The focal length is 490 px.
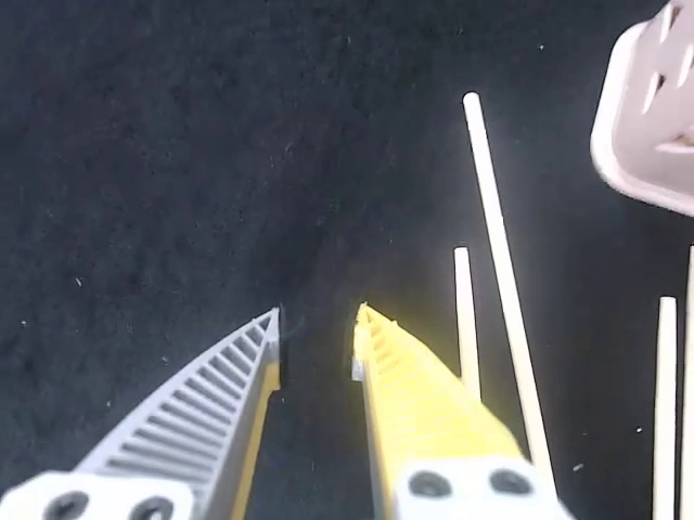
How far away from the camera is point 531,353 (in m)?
0.167

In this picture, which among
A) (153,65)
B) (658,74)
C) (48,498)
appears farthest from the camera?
(153,65)

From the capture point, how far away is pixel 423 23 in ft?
0.617

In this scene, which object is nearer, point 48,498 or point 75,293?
point 48,498

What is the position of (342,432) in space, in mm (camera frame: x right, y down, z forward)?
(2, 58, 161)

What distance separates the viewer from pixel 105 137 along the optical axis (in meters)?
0.179

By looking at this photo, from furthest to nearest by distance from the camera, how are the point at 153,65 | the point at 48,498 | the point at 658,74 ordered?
the point at 153,65 > the point at 658,74 > the point at 48,498

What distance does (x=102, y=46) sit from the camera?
0.186m

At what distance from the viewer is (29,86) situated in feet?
0.599

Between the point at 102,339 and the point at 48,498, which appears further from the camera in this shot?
the point at 102,339

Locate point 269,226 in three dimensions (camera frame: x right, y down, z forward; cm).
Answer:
(-2.3, -0.9, 17.3)

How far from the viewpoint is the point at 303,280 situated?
0.557 feet

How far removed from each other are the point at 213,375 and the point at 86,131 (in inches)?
4.81

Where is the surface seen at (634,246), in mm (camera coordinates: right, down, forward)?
(105, -2, 174)

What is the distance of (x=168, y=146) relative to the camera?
0.179m

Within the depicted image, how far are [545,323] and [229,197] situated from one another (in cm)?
11.8

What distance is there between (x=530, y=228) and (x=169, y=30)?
152 millimetres

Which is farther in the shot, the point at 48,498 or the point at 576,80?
the point at 576,80

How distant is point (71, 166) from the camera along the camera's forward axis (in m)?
0.177

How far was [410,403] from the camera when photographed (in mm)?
96

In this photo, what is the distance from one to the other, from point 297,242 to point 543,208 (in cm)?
8.8
